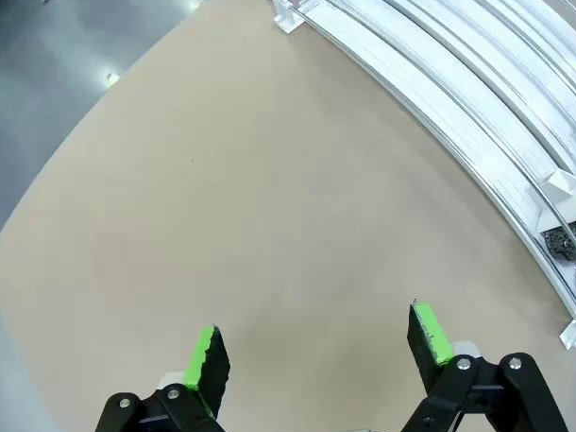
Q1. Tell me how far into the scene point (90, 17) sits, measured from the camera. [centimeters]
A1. 158.4 centimeters

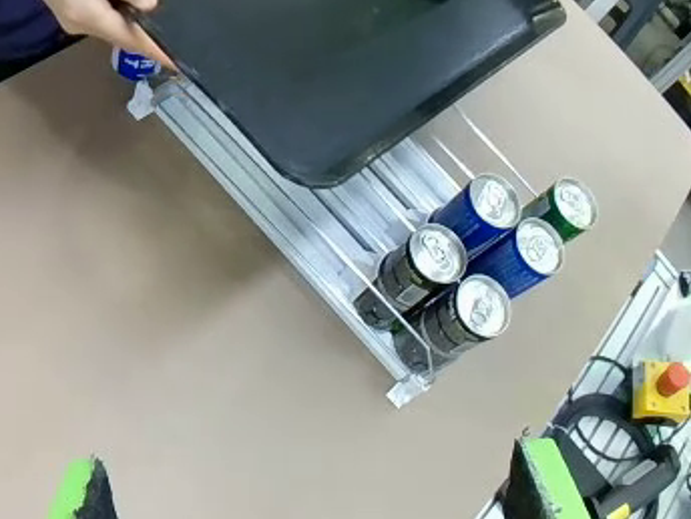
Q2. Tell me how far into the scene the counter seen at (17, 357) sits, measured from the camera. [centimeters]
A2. 52.9 centimeters

